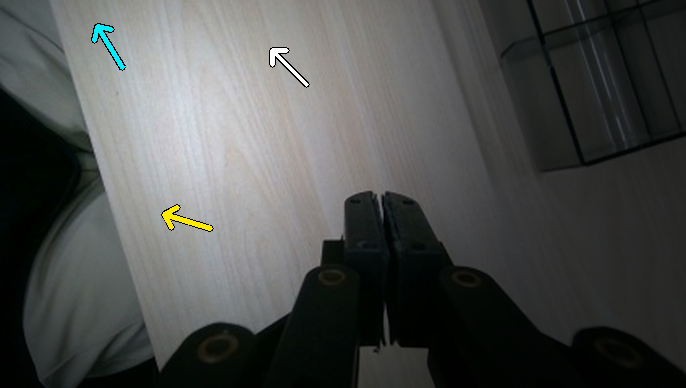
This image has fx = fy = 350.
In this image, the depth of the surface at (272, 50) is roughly 7.2 inches.
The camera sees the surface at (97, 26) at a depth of 7.2 inches.
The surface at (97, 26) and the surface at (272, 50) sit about 3.6 inches from each other.
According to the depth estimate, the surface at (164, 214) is 7.1 inches from the camera.
